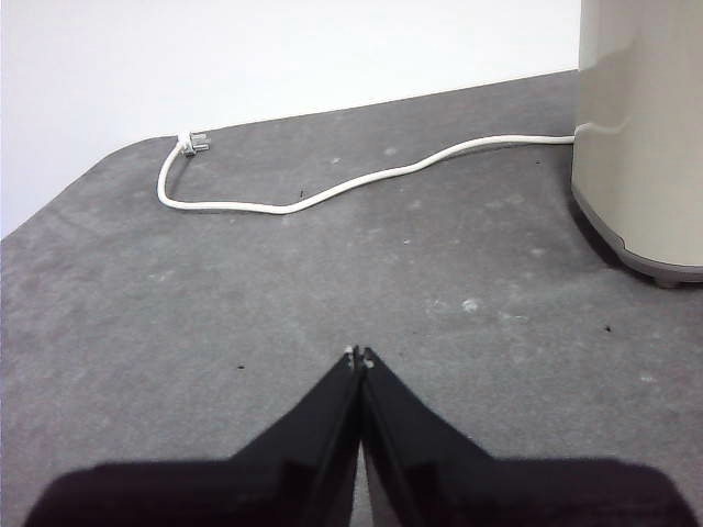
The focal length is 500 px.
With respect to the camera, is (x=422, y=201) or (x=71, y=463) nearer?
(x=71, y=463)

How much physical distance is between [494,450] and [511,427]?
16 millimetres

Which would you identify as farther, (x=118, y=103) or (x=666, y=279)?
(x=118, y=103)

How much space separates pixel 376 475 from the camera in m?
0.101

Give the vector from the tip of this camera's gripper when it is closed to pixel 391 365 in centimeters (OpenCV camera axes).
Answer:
(1.9, 3.2, 15.7)

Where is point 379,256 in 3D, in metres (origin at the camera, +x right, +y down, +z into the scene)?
(0.016, -0.006, 0.391)

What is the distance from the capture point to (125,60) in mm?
704

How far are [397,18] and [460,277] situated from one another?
48.8cm

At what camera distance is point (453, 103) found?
67.8 cm

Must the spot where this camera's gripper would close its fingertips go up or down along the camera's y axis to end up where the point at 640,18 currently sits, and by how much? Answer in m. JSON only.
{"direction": "up", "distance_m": 0.146}

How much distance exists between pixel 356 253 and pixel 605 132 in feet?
0.635

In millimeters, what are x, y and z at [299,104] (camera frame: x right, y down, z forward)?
(-91, -239, 749)

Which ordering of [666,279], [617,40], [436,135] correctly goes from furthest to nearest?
[436,135] → [666,279] → [617,40]

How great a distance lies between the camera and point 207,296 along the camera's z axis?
0.387 metres

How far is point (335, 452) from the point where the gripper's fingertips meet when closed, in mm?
44

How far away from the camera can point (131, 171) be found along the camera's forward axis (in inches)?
26.91

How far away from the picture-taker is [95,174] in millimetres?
711

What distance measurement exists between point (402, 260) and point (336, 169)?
21.5 centimetres

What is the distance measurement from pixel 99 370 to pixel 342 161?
0.341m

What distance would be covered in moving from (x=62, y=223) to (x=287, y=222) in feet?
0.949

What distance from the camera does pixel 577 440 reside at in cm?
22.9

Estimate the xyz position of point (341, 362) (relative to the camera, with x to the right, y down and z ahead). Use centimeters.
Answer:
(-0.4, 2.4, 12.0)

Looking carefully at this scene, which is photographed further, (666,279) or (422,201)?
(422,201)

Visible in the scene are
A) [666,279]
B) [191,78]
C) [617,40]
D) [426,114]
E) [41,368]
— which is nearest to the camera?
[617,40]

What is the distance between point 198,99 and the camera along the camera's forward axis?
737mm

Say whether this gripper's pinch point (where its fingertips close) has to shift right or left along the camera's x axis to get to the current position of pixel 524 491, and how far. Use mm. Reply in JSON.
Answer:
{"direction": "right", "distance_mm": 18}

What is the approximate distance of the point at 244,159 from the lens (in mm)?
641
